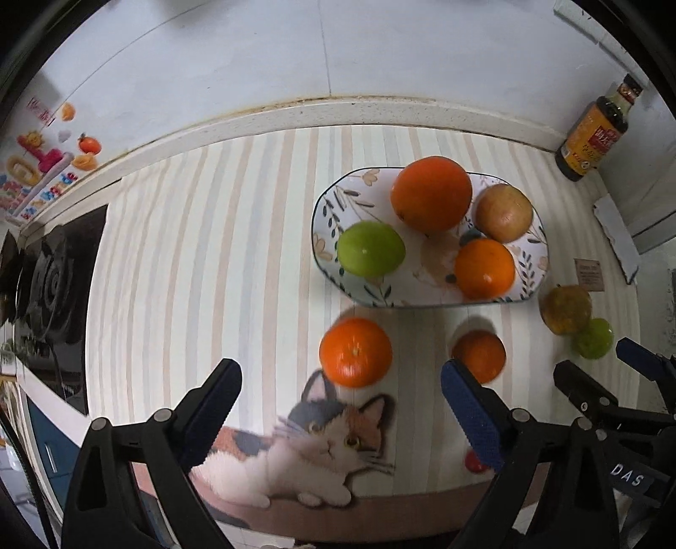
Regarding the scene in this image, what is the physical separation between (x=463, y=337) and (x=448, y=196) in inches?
5.14

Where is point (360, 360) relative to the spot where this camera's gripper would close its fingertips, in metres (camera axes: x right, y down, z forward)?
(0.017, 0.025, 0.072)

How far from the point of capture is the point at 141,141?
0.29 m

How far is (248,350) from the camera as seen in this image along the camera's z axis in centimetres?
26.0

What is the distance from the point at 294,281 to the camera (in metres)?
0.27

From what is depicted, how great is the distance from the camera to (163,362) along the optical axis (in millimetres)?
262

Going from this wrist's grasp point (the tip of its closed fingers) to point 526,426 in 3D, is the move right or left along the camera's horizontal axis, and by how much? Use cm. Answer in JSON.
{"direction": "right", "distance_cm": 5.9}

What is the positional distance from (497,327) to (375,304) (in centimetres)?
14.6

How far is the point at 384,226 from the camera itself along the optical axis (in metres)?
0.23

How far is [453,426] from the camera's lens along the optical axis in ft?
0.74

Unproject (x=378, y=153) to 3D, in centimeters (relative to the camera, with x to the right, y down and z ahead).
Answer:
(5.1, -17.4, 30.5)

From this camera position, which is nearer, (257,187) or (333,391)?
(333,391)

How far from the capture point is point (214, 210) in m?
0.30

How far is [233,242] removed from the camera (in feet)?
0.95

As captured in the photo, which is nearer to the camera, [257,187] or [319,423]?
[319,423]

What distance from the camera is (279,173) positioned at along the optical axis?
12.10 inches

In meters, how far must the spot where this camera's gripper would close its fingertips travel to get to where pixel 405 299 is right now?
0.13

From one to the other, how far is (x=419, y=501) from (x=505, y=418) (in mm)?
247

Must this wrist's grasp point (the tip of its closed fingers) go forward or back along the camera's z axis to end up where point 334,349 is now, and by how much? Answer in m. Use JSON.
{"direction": "forward", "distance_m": 0.079}

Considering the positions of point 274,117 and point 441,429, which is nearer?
point 441,429

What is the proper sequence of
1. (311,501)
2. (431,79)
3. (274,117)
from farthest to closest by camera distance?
(274,117), (431,79), (311,501)

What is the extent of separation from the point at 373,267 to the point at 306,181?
0.16 metres

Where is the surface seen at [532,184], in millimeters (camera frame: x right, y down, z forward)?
(287, -153, 284)

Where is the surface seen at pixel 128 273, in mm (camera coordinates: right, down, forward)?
(-319, -20, 294)

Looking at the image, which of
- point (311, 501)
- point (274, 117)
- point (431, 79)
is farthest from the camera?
point (274, 117)

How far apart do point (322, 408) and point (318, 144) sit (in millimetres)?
325

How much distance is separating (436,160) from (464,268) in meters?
0.10
